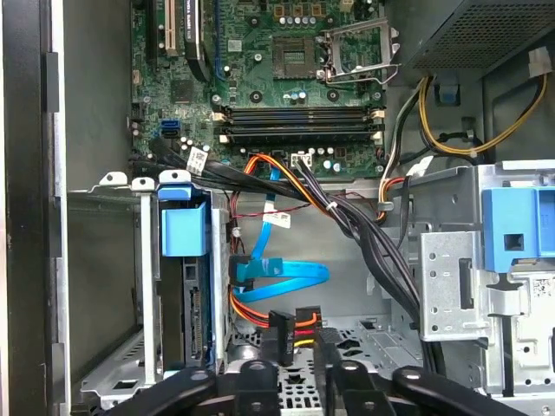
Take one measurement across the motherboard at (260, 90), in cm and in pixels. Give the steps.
True size: about 24.4 cm
Edges: (133, 90), (382, 90)
Apparent size = 382 - 133 = 249 px
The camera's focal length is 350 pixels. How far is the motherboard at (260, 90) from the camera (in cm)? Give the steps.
Distance from the camera = focal length * true size / apparent size = 350 * 24.4 / 249 = 34.3 cm
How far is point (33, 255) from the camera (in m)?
0.172
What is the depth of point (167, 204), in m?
0.194
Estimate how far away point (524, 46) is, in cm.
27.3
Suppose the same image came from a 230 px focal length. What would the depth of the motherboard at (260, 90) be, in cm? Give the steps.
Distance from the camera = focal length * true size / apparent size = 230 * 24.4 / 249 = 22.5 cm
